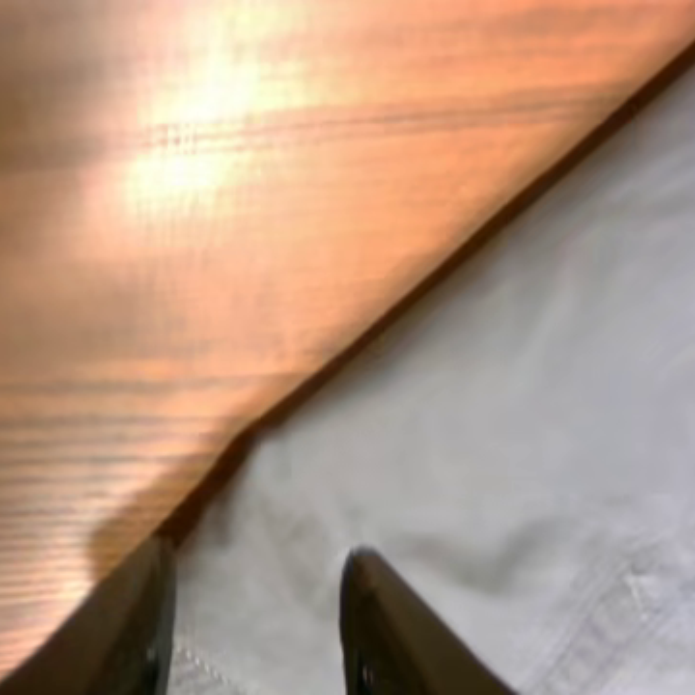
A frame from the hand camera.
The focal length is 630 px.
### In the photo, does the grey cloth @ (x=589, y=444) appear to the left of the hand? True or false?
false

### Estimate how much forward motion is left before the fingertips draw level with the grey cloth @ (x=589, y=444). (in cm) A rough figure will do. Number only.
12

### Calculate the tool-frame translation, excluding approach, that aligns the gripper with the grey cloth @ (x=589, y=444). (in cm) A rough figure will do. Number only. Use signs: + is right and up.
[12, -6]

